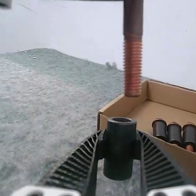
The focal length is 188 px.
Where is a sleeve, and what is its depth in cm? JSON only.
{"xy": [119, 159], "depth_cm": 11.7}
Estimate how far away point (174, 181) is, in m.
0.081
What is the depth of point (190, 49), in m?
0.431
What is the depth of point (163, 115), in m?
0.326
